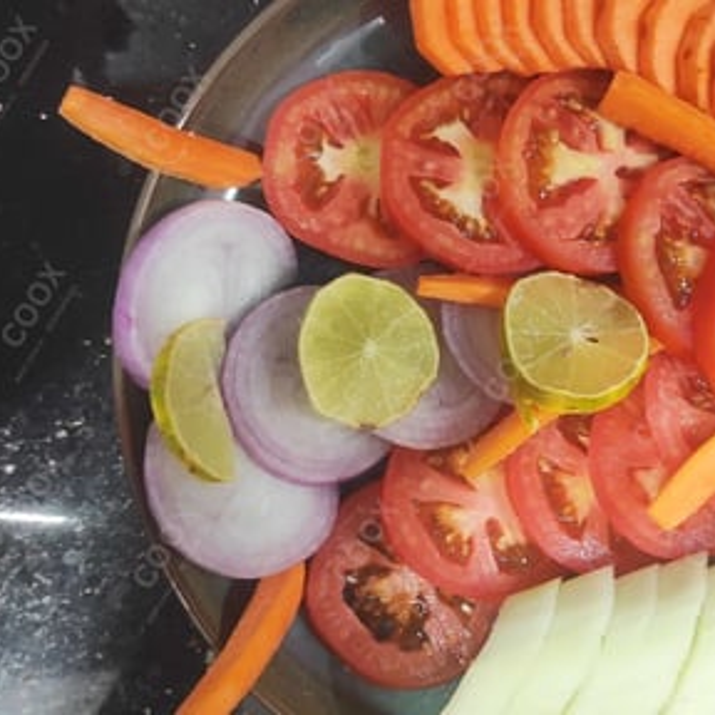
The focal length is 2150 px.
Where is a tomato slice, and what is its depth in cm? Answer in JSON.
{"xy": [388, 607], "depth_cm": 66.0}
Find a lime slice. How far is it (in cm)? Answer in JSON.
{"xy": [194, 398], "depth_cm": 64.0}
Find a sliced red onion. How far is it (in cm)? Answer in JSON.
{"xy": [286, 400], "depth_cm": 64.9}
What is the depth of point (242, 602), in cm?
65.8
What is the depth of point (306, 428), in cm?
64.9
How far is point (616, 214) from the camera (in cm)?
65.9
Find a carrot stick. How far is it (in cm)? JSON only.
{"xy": [701, 140], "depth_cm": 64.6}
